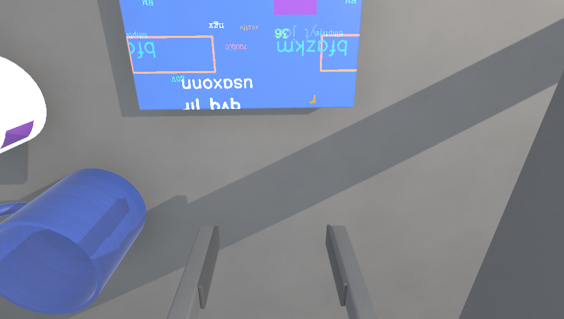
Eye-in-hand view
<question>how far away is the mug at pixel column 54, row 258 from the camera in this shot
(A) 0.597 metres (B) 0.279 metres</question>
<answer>(B)</answer>
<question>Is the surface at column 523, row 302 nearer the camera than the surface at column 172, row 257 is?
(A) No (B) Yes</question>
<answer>(A)</answer>
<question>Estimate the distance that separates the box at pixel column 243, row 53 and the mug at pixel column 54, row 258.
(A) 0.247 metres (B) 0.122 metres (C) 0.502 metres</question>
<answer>(A)</answer>
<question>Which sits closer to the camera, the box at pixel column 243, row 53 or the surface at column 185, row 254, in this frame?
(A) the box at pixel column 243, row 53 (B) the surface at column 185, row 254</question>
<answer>(A)</answer>
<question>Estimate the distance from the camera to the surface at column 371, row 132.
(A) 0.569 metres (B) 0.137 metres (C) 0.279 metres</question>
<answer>(C)</answer>
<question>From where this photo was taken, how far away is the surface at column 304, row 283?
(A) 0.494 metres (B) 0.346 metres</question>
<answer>(B)</answer>
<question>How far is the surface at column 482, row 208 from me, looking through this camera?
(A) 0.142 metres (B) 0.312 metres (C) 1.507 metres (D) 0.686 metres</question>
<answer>(B)</answer>
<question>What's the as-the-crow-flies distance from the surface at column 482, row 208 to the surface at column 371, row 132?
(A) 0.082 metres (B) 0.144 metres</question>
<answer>(B)</answer>
